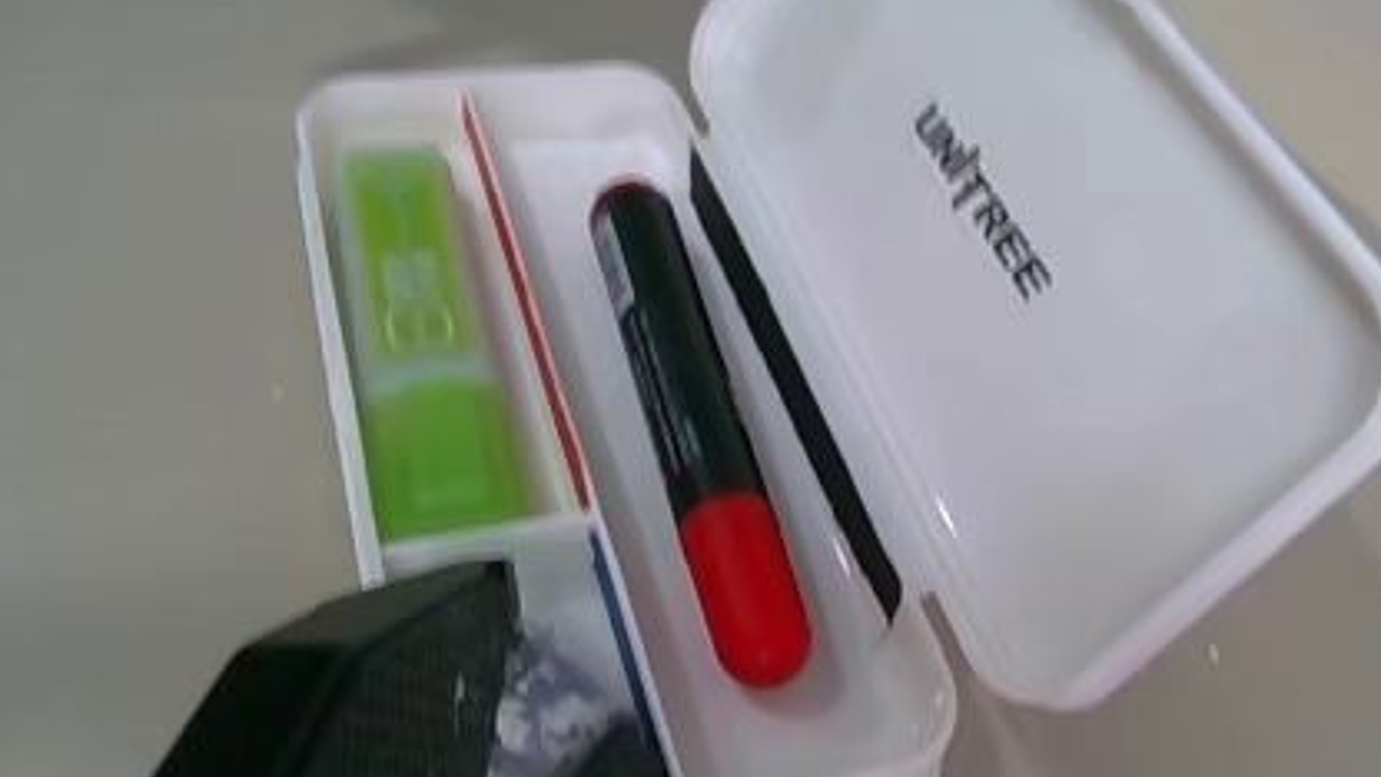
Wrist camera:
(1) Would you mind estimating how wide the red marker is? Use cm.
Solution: 1.7 centimeters
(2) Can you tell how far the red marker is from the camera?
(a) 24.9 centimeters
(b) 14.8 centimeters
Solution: a
